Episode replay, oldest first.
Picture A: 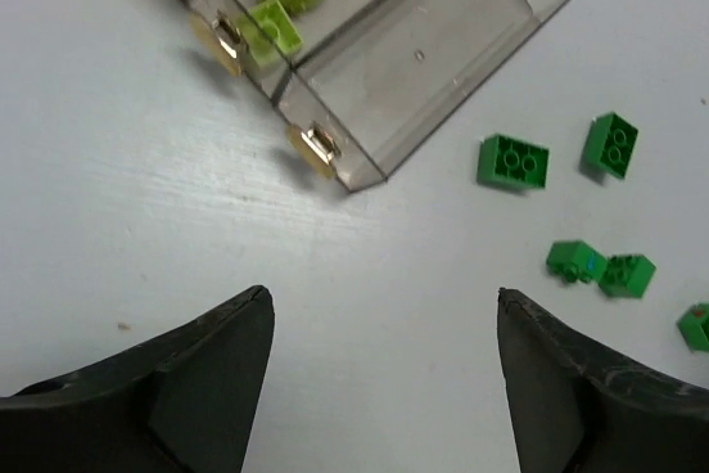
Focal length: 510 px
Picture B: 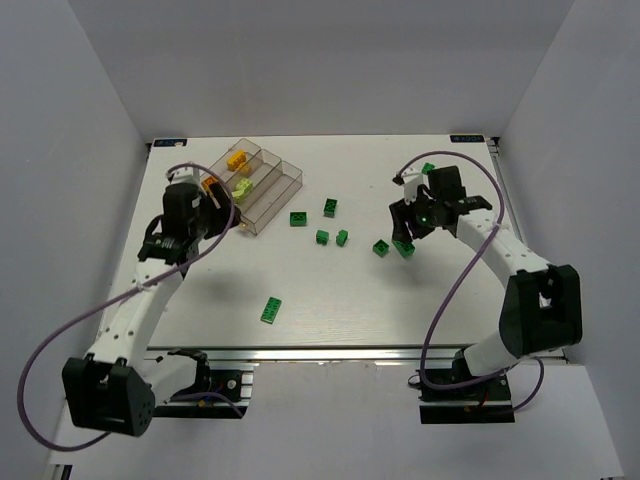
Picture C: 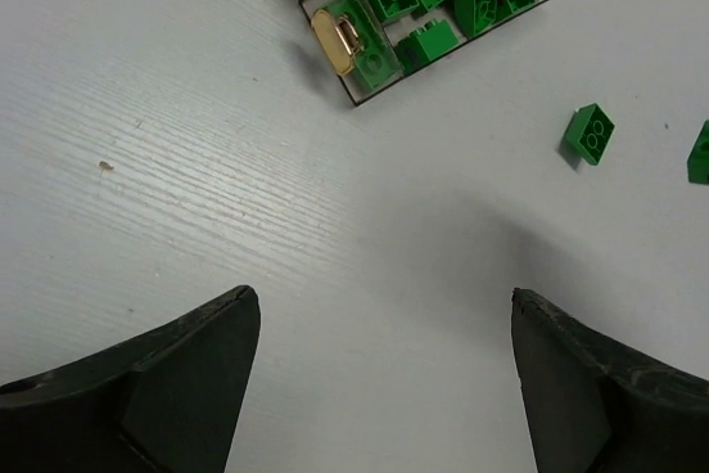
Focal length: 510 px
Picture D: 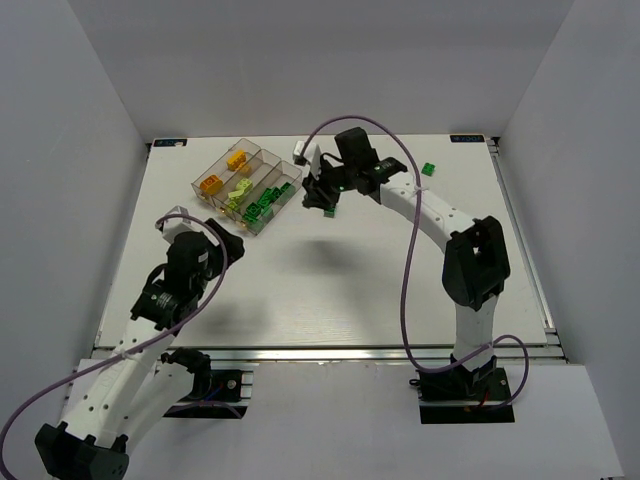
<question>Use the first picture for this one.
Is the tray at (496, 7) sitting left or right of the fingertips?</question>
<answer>right</answer>
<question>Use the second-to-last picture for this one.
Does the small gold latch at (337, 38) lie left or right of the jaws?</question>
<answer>left</answer>
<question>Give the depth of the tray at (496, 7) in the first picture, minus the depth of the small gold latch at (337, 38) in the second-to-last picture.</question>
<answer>4.0 inches</answer>
